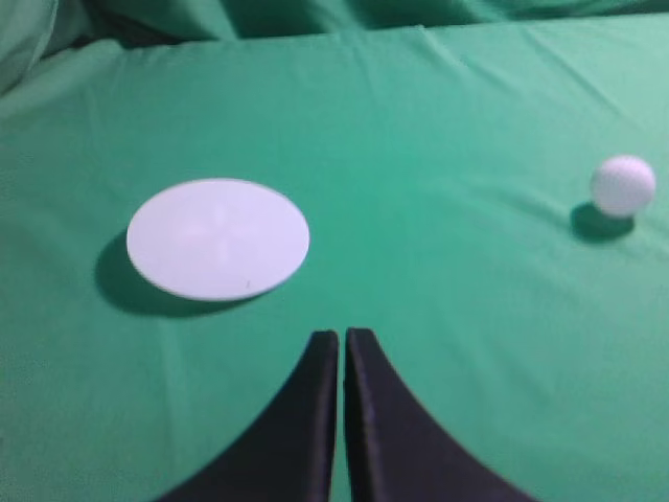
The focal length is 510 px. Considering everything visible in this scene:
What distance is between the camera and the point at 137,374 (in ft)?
0.895

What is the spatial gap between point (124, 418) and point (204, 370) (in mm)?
43

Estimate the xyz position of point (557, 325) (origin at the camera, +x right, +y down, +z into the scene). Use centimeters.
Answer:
(12.7, 5.2, 29.4)

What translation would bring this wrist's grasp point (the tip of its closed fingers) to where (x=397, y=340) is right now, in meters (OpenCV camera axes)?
(0.033, 0.028, 0.167)

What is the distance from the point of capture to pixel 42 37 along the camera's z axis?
0.571m

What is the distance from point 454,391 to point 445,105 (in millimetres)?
334

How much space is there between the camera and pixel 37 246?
354 mm

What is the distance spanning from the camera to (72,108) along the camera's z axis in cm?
52.4

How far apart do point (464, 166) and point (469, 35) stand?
32.7 centimetres

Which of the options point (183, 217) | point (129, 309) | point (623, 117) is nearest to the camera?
point (129, 309)

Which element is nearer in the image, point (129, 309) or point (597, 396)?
point (597, 396)

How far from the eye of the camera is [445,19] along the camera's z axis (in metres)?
0.724

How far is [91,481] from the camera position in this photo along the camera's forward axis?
0.230 meters

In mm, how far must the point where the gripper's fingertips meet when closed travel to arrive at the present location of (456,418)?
154

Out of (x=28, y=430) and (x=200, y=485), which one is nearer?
(x=200, y=485)

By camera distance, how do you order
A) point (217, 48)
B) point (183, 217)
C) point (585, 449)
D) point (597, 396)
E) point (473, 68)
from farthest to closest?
point (217, 48) > point (473, 68) > point (183, 217) > point (597, 396) > point (585, 449)

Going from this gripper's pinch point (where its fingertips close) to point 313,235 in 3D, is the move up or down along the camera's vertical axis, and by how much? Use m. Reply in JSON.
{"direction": "up", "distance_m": 0.030}

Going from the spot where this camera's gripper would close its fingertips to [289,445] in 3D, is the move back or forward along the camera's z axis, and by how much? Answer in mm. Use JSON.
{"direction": "back", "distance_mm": 48}

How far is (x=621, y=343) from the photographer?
283mm

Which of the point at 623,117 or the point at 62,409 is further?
the point at 623,117

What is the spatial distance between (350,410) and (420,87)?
0.502 metres

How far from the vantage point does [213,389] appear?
265mm

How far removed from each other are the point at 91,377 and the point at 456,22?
0.659 metres

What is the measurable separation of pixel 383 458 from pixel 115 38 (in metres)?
0.718

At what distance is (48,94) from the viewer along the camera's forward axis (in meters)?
0.544

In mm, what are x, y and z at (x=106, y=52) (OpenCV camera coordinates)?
(-280, -221, 635)

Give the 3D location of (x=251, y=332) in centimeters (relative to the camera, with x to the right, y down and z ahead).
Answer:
(-4.7, 5.6, 29.4)
